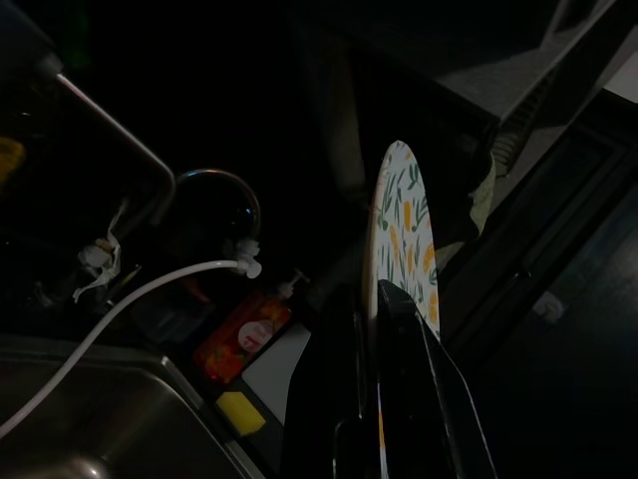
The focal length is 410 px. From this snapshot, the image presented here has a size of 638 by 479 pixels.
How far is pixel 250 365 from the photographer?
36.00 inches

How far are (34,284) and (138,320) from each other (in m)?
0.20

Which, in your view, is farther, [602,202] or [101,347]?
[602,202]

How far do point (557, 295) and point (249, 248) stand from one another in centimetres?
74.1

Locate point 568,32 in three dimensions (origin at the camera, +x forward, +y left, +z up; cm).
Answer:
(37.6, -23.2, 19.2)

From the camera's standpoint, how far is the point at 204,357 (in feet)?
2.43

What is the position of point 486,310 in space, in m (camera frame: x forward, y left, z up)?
(0.947, -0.390, -0.172)

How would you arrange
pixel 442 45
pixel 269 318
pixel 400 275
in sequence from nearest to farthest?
pixel 400 275, pixel 442 45, pixel 269 318

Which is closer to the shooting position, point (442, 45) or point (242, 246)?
point (442, 45)

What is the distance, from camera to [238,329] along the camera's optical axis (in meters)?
0.75

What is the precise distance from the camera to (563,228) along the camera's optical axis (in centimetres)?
98.1

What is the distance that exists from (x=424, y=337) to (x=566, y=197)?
1105 mm

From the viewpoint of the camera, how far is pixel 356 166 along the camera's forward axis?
73.1cm

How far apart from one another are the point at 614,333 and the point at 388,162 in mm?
1007

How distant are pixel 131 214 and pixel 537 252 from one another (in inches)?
35.18

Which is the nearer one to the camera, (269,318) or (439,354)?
(439,354)

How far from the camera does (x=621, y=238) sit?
3.130 feet

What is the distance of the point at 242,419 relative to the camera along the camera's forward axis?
648 mm

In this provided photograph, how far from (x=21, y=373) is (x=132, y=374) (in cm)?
18.1

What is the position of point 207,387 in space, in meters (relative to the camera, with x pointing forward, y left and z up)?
(0.713, 0.201, -0.266)

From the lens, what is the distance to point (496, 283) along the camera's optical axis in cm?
96.3

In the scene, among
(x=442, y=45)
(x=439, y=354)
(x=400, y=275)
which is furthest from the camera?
(x=442, y=45)

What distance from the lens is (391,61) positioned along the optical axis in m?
0.42
